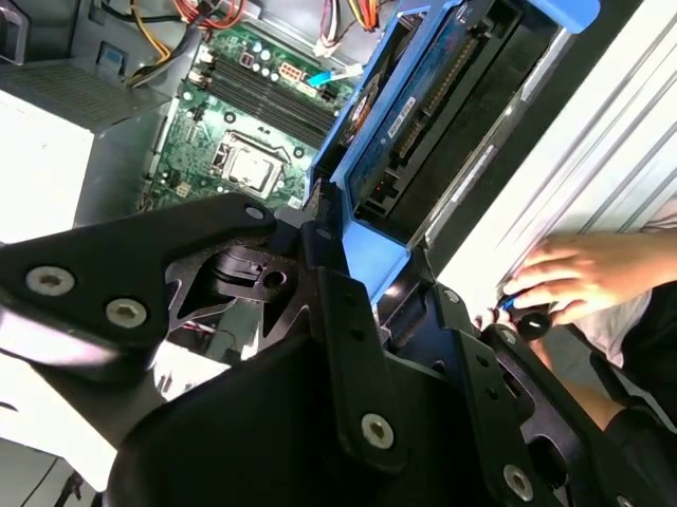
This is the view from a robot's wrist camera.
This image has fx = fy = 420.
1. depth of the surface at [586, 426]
Around 3.7 inches
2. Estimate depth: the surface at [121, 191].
Around 15.1 inches
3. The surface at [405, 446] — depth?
Around 2.6 inches
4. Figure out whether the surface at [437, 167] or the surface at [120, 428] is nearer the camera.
The surface at [120, 428]
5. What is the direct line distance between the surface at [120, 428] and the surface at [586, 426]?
Around 3.8 inches
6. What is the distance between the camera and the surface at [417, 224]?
Around 5.5 inches
